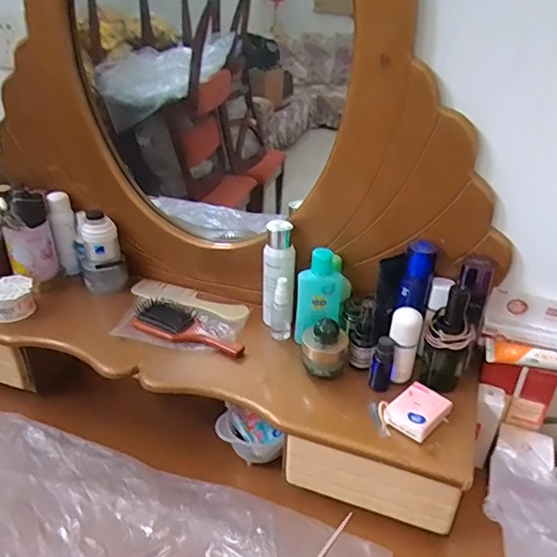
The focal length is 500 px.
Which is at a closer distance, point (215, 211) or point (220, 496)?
point (220, 496)

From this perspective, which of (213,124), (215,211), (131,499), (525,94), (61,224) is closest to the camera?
(525,94)

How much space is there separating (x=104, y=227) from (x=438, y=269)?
52.3 centimetres

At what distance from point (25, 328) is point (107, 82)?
125.7 centimetres

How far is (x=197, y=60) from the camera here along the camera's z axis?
192.8cm

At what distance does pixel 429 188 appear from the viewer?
2.103 ft

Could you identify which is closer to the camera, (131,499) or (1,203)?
(131,499)

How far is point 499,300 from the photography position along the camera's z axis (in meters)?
0.682

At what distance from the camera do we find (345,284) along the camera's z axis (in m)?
0.725

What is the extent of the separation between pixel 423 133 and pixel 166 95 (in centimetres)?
166.5

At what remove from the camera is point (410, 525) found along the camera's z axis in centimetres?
64.6

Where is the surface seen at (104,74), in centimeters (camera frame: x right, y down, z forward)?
(-61.4, -71.6, 176.8)

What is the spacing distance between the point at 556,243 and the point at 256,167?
88.16 inches

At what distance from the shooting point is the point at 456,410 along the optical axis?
0.644 m

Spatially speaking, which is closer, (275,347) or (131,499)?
(131,499)

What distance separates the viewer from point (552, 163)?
0.610 metres

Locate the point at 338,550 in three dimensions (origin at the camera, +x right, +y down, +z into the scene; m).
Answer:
(0.069, 0.318, 0.587)

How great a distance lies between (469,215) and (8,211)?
0.679m

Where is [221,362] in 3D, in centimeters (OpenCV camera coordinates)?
(-8.1, 11.9, 71.6)

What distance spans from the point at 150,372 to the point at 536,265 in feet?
1.776

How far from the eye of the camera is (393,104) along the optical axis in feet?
2.023

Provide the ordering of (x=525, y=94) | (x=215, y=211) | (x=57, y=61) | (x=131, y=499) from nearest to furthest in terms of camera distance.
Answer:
(x=525, y=94), (x=131, y=499), (x=57, y=61), (x=215, y=211)

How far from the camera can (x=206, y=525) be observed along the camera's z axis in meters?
0.617
